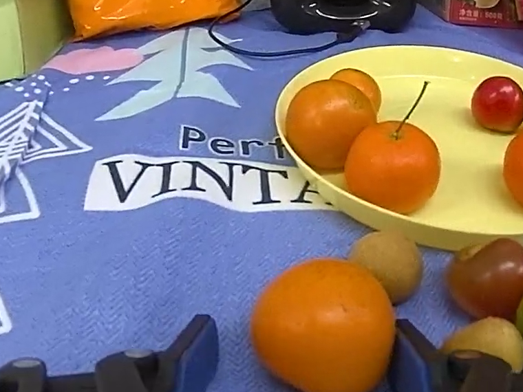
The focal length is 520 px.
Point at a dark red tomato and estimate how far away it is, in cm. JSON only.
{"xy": [490, 277], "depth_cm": 16.1}
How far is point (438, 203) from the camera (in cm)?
22.6
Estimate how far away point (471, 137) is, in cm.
27.3
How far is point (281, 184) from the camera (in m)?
0.24
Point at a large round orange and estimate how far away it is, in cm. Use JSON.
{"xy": [323, 329], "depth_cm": 12.6}
